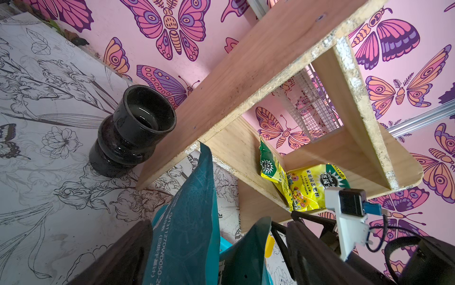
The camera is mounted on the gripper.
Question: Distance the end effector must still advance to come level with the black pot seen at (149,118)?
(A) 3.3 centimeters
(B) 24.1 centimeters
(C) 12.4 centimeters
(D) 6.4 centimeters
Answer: B

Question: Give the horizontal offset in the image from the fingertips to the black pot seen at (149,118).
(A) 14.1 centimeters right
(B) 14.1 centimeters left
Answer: B

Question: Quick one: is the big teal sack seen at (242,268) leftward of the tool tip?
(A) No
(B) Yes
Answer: A

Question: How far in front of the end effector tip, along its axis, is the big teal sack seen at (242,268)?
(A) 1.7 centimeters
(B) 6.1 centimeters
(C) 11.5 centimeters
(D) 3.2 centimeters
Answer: A

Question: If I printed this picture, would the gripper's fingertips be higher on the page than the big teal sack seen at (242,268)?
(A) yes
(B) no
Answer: A

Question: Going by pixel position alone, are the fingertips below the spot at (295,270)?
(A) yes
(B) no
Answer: B

